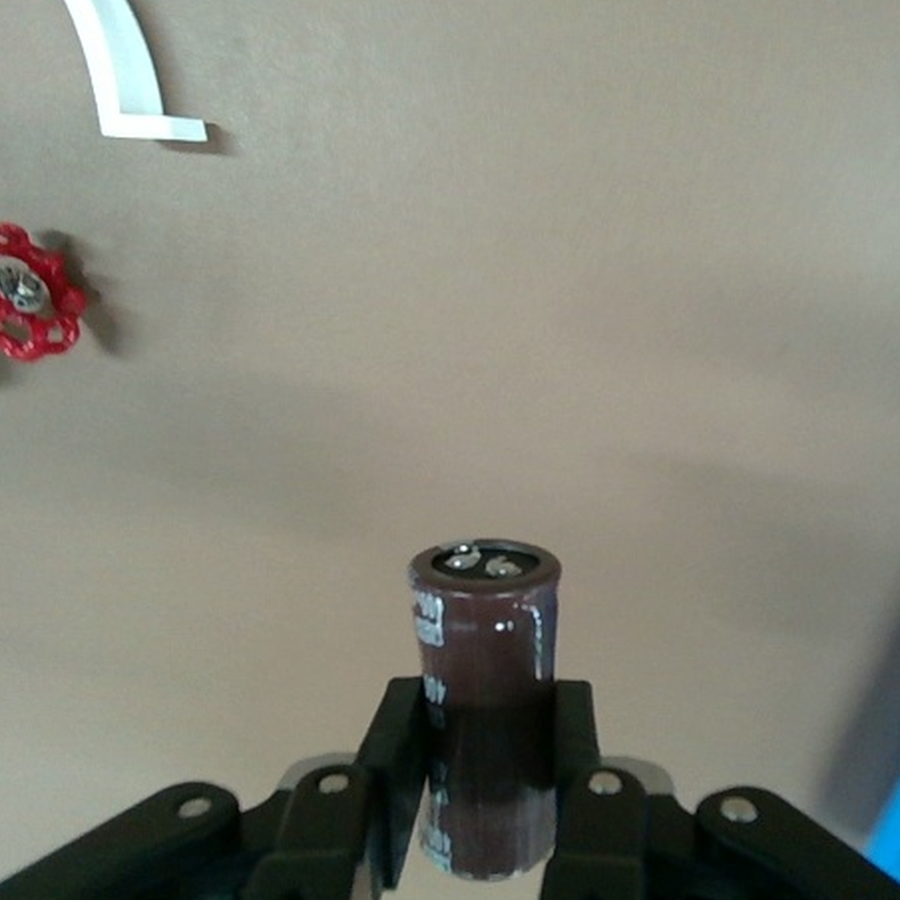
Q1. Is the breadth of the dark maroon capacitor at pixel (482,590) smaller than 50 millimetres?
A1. yes

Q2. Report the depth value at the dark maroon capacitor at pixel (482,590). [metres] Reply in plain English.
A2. From where the picture was taken, the dark maroon capacitor at pixel (482,590) is about 0.139 metres away.

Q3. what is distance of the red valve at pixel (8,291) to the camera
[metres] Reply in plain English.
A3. The red valve at pixel (8,291) is at a depth of 0.270 metres.

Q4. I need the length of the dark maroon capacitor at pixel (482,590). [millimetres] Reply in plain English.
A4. Along its longest axis, the dark maroon capacitor at pixel (482,590) measures 66 millimetres.

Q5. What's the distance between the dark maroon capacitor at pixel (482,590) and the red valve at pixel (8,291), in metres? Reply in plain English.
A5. A straight line from the dark maroon capacitor at pixel (482,590) to the red valve at pixel (8,291) would be 0.235 metres long.

